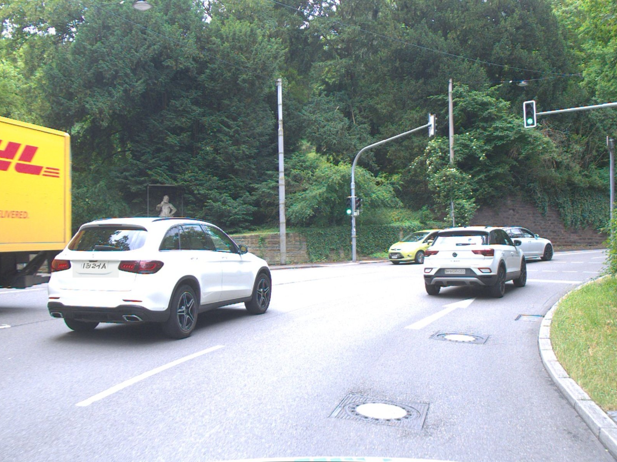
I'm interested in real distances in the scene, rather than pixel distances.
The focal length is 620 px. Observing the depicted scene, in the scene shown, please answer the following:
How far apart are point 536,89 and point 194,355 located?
36.9m

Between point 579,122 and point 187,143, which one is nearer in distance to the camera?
point 187,143

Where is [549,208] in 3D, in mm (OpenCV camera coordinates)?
(15305, -1366, 39440)

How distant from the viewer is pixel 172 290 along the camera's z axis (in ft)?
27.0

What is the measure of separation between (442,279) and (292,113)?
101ft

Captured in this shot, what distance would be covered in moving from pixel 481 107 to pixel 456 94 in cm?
166

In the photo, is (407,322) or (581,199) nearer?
(407,322)

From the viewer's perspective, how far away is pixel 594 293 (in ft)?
38.1

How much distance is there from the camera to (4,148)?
419 inches

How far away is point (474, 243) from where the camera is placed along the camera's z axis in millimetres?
13717

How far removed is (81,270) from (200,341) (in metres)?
1.83

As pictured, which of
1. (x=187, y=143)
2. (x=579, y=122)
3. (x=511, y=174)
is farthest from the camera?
(x=579, y=122)

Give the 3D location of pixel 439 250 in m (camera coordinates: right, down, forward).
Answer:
(2.90, 0.40, 13.81)

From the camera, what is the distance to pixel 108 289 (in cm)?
765

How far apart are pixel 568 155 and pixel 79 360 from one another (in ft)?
124

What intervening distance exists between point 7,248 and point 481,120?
3117 cm

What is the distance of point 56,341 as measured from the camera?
27.4 ft

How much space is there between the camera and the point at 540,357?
780 centimetres

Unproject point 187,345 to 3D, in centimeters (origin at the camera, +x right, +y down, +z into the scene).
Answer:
(-159, 144, 825)

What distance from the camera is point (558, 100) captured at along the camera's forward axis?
39.4 m

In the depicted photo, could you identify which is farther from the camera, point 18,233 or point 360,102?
point 360,102

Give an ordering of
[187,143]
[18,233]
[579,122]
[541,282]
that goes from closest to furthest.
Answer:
[18,233] < [541,282] < [187,143] < [579,122]

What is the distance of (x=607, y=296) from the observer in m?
10.9
